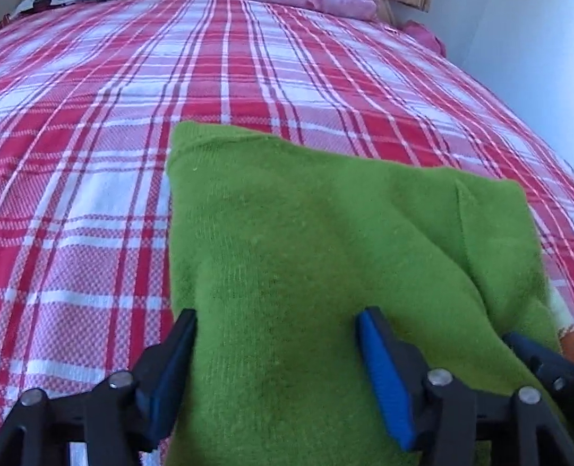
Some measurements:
Between the bed at 76,93 and the green garment at 288,253, the greater distance from the camera belongs to the bed.
From the lens, pixel 405,300 is about 12.9 cm away.
Along the camera's viewing axis, pixel 195,421 is 7.7 cm out.
Relative to the camera, pixel 37,152 sits at a depth of 18.1 cm.
Pixel 303,74 appears at a camera distance of 35.1 cm.
